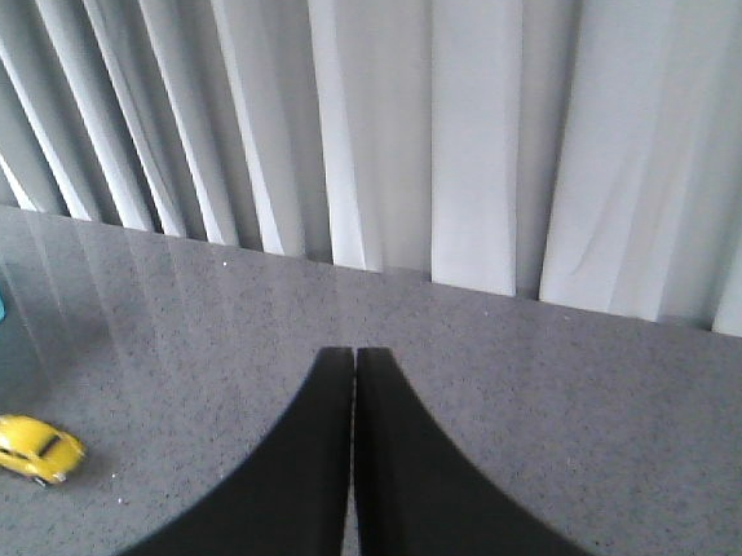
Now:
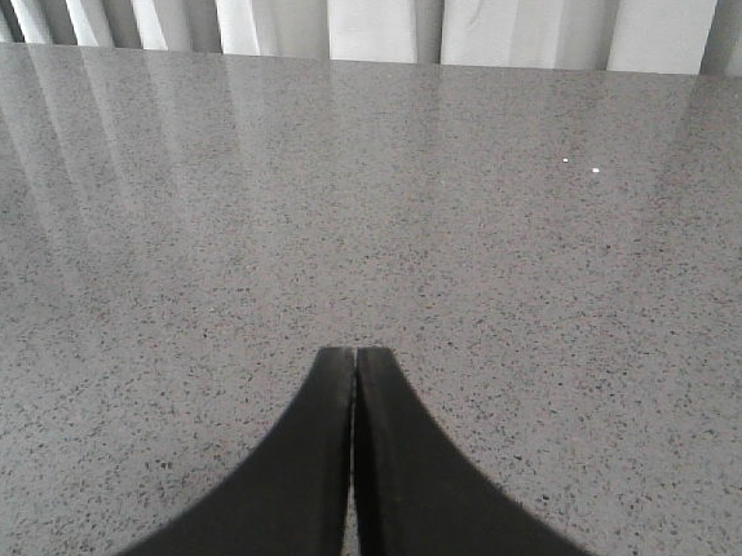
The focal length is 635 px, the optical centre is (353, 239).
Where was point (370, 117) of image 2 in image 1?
[464, 376]
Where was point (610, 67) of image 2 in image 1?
[715, 329]
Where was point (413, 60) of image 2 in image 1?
[511, 294]
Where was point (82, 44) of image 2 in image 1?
[210, 241]
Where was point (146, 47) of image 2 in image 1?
[266, 250]
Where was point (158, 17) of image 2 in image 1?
[278, 233]
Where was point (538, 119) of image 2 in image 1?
[633, 402]
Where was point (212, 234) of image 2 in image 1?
hidden
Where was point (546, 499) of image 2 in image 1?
out of view
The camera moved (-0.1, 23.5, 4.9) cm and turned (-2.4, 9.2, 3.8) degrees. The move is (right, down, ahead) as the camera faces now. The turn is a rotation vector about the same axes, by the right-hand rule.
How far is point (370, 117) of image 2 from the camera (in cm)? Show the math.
Same point in image 1: (464, 376)
Lens distortion: small
With the camera's turn undone = (464, 376) rotated by (2.4, -9.2, -3.8) degrees = (368, 342)
Parallax in y = 342 - 117 = 225 px
Pixels from centre = 342 - 239 = 103 px
Depth = (focal length × move down - pixels from centre × move ahead) / parallax = (635 × 23.5 - 103 × 4.9) / 225 = (14922.5 - 504.7) / 225 = 14417.8 / 225 = 64.1 cm
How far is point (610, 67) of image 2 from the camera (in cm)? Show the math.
Same point in image 1: (715, 329)
Lens distortion: small
With the camera's turn undone = (715, 329) rotated by (2.4, -9.2, -3.8) degrees = (593, 277)
Parallax in y = 277 - 67 = 210 px
Pixels from centre = 277 - 239 = 38 px
Depth = (focal length × move down - pixels from centre × move ahead) / parallax = (635 × 23.5 - 38 × 4.9) / 210 = (14922.5 - 186.2) / 210 = 14736.3 / 210 = 70.2 cm
